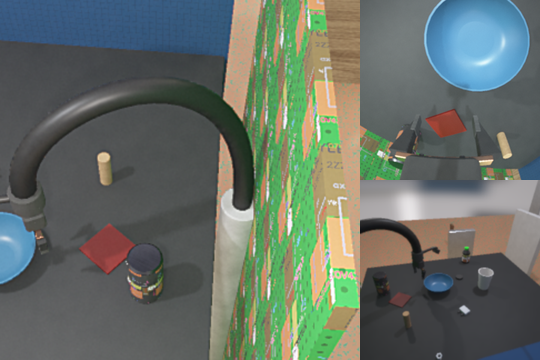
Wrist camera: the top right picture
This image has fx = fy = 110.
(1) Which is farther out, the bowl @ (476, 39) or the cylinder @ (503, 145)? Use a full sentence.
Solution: Given the bowl @ (476, 39) and the cylinder @ (503, 145), the farther one from the lens is the cylinder.
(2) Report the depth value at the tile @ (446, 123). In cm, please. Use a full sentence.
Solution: The tile @ (446, 123) lies at roughly 28.5 cm from the camera.
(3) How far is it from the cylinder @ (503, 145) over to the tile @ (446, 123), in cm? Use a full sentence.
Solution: Measured point to point, the cylinder @ (503, 145) and the tile @ (446, 123) are 17.5 cm apart.
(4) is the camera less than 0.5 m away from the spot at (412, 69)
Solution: yes
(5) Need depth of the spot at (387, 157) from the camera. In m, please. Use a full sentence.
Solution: Looking through the camera, the spot at (387, 157) is about 0.363 m away.
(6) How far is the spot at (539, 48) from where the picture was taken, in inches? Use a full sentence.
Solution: Along the camera's viewing axis, the spot at (539, 48) is 7.1 in out.
